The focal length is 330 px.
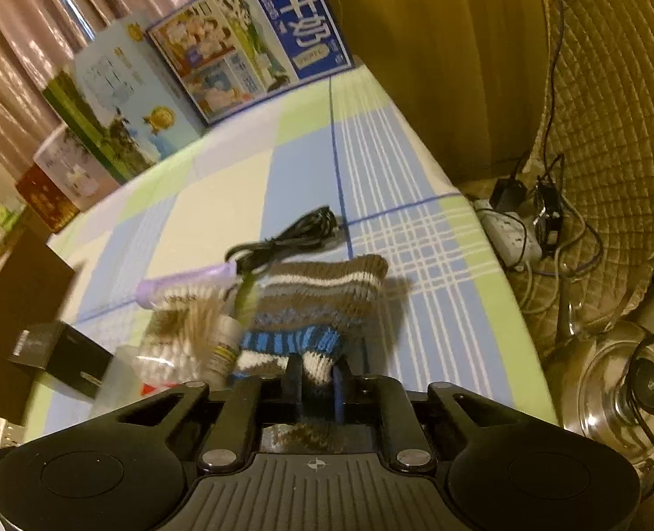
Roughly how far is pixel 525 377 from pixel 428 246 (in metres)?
0.107

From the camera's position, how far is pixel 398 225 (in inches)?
9.23

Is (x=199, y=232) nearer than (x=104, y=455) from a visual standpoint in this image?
No

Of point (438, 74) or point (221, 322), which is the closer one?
point (221, 322)

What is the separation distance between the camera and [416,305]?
191mm

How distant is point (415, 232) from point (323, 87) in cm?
34.3

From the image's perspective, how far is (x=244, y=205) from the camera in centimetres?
32.4

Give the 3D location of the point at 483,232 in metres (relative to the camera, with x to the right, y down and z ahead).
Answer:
(0.106, -0.023, 0.207)

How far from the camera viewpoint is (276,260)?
0.256m

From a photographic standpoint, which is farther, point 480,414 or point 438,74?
point 438,74

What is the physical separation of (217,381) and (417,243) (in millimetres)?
154

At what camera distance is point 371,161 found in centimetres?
29.2

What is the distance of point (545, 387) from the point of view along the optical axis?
13.2cm

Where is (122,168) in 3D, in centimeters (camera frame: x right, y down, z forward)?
(-38.5, -18.8, 52.2)

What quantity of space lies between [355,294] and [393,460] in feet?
0.406

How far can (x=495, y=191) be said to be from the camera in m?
0.552

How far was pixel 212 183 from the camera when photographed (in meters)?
0.385

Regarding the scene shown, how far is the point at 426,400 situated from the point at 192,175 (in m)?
0.437

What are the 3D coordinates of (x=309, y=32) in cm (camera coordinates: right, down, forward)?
(-2.3, -35.6, 41.3)

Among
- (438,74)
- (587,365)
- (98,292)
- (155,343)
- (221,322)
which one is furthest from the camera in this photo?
(438,74)

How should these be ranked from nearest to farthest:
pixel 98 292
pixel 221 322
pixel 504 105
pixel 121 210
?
pixel 221 322 → pixel 98 292 → pixel 121 210 → pixel 504 105

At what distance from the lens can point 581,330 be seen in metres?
0.284

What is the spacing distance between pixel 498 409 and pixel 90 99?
636 mm
